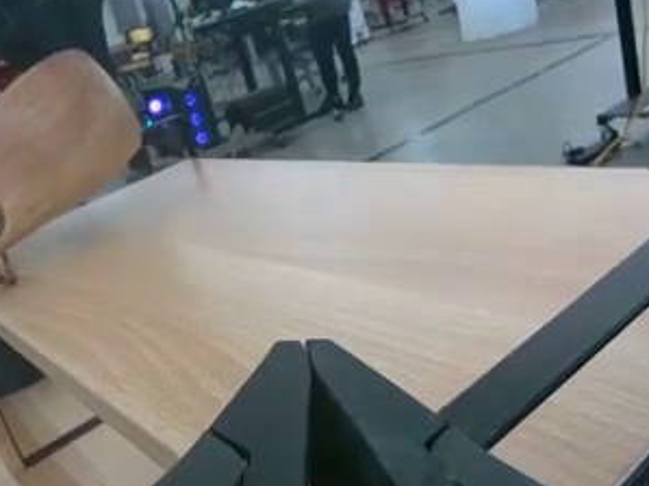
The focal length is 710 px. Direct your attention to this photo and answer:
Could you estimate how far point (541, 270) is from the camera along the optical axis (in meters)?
0.23

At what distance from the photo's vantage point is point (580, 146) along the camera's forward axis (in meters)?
3.29

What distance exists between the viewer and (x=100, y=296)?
0.31 metres

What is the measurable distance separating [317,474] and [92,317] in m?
0.22

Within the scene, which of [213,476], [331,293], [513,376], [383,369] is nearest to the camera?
[213,476]

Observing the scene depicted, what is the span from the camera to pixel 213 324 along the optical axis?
0.816 ft

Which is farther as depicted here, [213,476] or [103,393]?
[103,393]

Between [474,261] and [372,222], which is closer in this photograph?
[474,261]

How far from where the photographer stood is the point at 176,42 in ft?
14.66

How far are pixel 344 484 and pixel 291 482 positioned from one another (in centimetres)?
1.9

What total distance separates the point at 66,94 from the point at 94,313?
0.14m

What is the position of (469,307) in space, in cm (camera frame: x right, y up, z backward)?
(4.2, -1.9, -21.4)

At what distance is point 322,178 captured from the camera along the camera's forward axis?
14.97 inches

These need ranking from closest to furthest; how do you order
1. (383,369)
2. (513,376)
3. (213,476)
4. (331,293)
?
1. (213,476)
2. (513,376)
3. (383,369)
4. (331,293)

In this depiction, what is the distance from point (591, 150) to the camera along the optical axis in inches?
126.25

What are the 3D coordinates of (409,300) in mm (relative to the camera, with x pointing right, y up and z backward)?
(26, -18, -229)

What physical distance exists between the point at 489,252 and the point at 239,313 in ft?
0.29

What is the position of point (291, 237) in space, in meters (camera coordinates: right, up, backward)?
(-0.015, 0.002, -0.311)

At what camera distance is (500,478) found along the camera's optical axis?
0.07 meters

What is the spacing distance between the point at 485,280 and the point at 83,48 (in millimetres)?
309

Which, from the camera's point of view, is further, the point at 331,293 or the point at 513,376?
the point at 331,293

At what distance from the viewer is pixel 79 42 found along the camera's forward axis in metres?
0.42

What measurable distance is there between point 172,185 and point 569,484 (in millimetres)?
379
